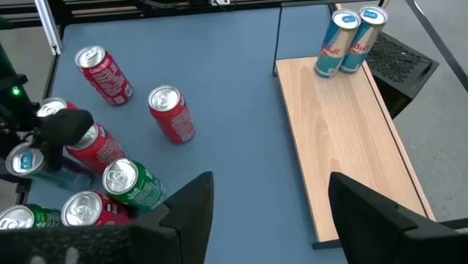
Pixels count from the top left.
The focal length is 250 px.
Pointing the TCP at the green can at (133,186) means moving it in the image down.
The range from the camera to the green can at (133,186) is 35.7 cm.
Seen from the wrist camera, the green can at (133,186) is offset from the fingertips by 17.9 cm left.
